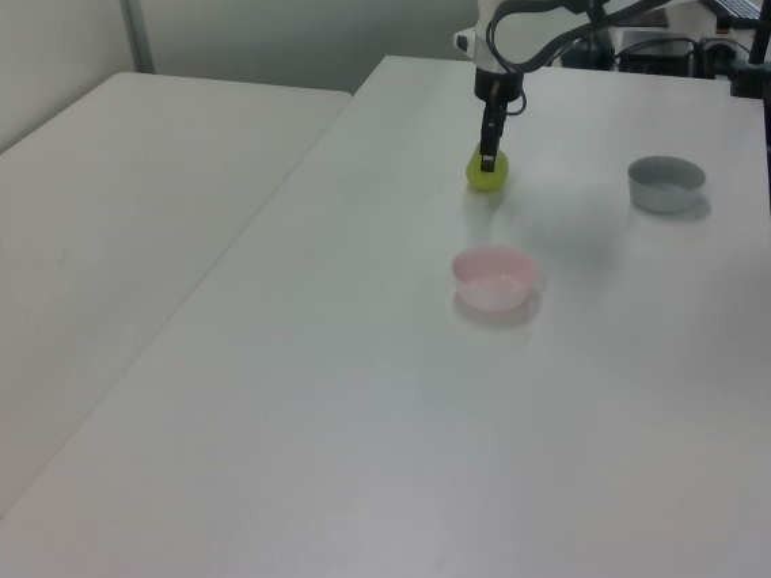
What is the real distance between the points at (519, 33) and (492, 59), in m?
0.153
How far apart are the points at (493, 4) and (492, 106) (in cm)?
16.3
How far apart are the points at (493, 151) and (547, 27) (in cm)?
27.6
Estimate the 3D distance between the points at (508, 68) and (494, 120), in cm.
8.5
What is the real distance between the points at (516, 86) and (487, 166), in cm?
14.1
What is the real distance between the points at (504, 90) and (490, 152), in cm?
10.1
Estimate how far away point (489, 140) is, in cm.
130.0
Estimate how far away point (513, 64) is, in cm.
112.3
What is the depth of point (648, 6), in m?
0.991
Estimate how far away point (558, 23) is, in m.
1.057
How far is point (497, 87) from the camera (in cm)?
127.1
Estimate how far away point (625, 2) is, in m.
1.000
